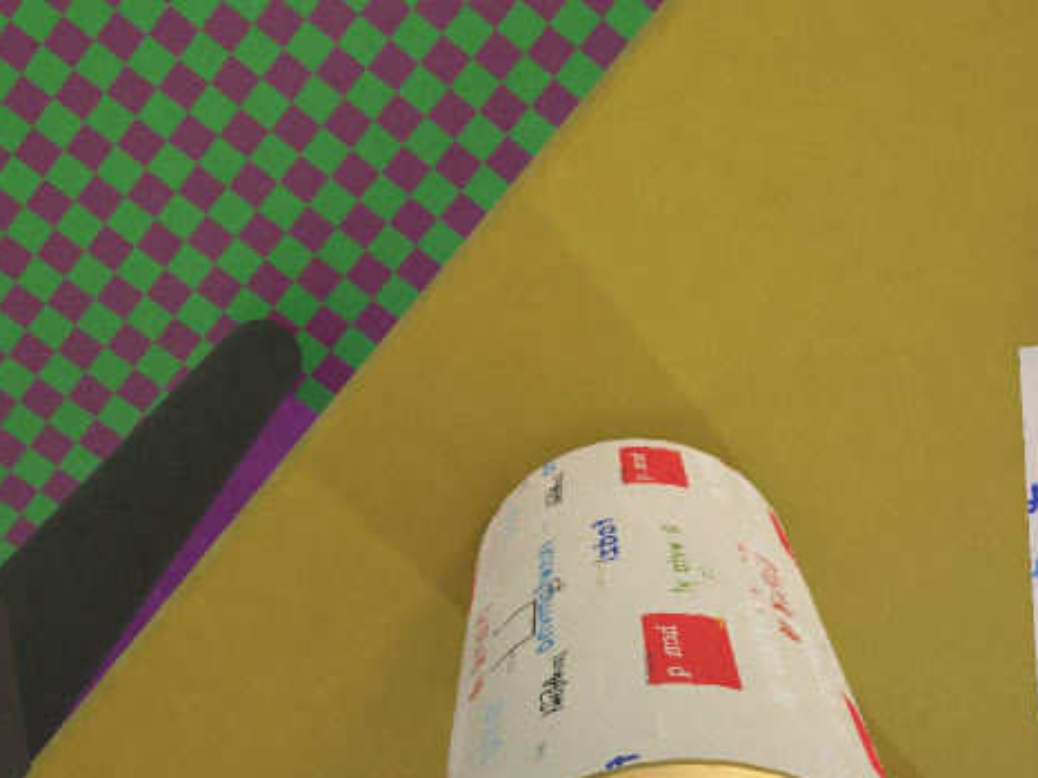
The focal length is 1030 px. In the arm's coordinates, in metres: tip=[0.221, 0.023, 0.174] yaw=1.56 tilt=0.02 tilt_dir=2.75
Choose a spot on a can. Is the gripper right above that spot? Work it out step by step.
Can: at (647, 634)
Where the gripper would land: (561, 292)
Error right in the image ~ 0.013 m
Error up in the image ~ -0.033 m
Image right, in the arm's axes = (cos(yaw), sin(yaw)) = (cos(1.56), sin(1.56)) = (0.011, 1.000)
Image up, in the arm's axes = (-sin(yaw), cos(yaw)) = (-1.000, 0.011)
Move = error right * image right + error up * image up = 0.013 * (0.011, 1.000) + (-0.033) * (-1.000, 0.011) = (0.033, 0.013) m
Target = tip + move = (0.221, 0.023) + (0.033, 0.013) = (0.254, 0.036) m
Length of the move = sqrt(0.033**2 + 0.013**2) = 0.035 m
Lined up (within 0.02 m)? 0.035 >= 0.02, so no
